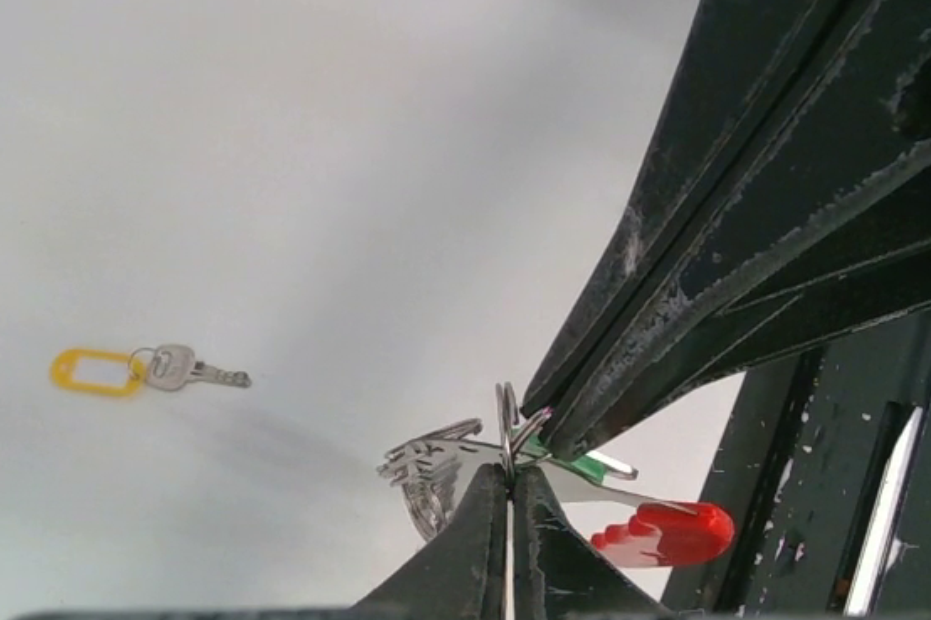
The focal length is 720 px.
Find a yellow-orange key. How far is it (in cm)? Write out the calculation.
Position in the image: (73, 380)
Opposite edges: (51, 367), (141, 376)
Size in pixels = sqrt((141 - 51)**2 + (376 - 367)**2) = 90 px
True size ~ 4.9 cm
Depth = focal length * true size / size in pixels = 720 * 4.9 / 90 = 39.2 cm
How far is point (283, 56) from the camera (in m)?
0.44
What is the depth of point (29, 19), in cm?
44.6
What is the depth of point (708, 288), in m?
0.10
